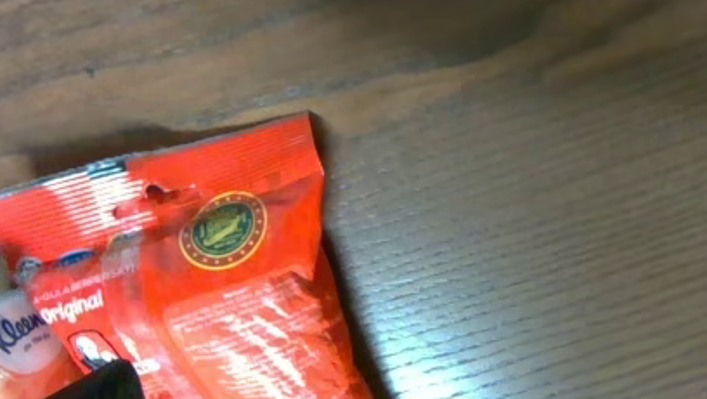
Seen from the camera, which is farther off, pixel (x=175, y=302) or pixel (x=416, y=368)?

pixel (x=416, y=368)

Measure the straight-line distance from pixel (x=479, y=396) to pixel (x=389, y=238). [inches] Number only.

2.7

What distance is there between pixel (x=416, y=368) and pixel (x=435, y=212)? [inches] Number only.

2.3

Compute the norm of the vector from pixel (x=652, y=361) to pixel (x=503, y=183). [inches] Number only.

3.5

Estimate the camera's range to pixel (x=435, y=212). [inches] Number only.

8.0

depth from camera for pixel (x=479, y=396)
[inches] Number only.

8.2

Is distance camera to pixel (x=652, y=361) smaller than 4 inches? (yes/no)

no

